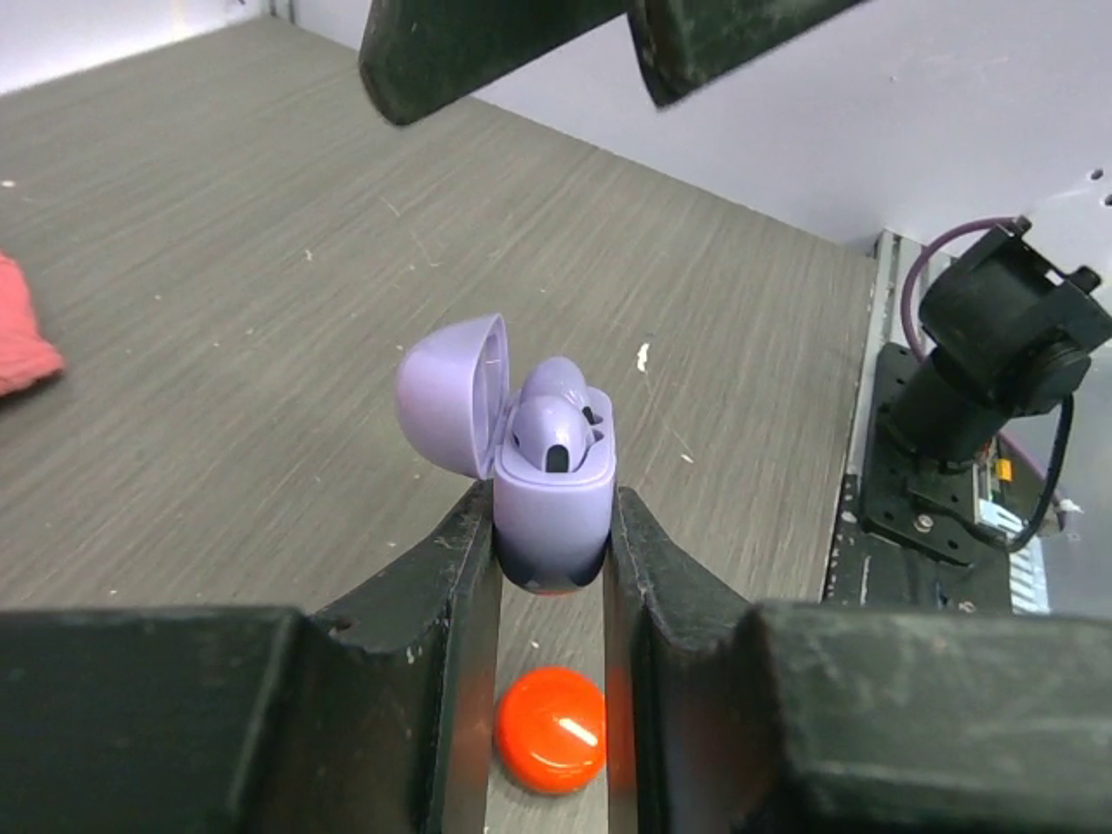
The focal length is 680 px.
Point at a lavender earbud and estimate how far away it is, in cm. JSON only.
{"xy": [556, 416], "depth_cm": 11.1}
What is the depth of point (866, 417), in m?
0.481
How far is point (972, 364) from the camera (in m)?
0.384
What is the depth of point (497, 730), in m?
0.280
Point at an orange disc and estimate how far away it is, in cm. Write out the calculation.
Position in the image: (551, 732)
Opposite edges: (549, 668), (549, 794)
Apparent span = 794 - 668 = 126 px
Actual span ≈ 4.8 cm
Depth = focal length × actual span / apparent span = 680 × 4.8 / 126 = 25.9 cm
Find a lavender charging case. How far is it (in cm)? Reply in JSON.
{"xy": [553, 504], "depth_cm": 10.6}
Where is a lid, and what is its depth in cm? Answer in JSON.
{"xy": [449, 391], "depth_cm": 10.8}
